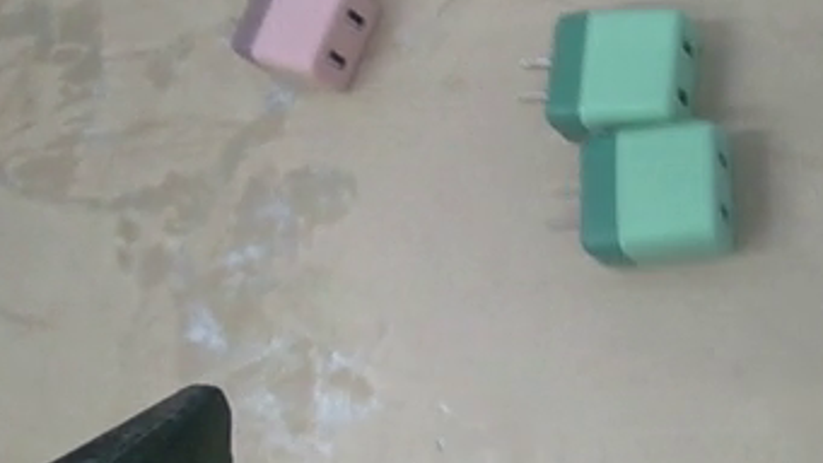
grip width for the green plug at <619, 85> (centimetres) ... 4.9
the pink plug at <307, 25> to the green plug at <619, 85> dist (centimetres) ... 13.9
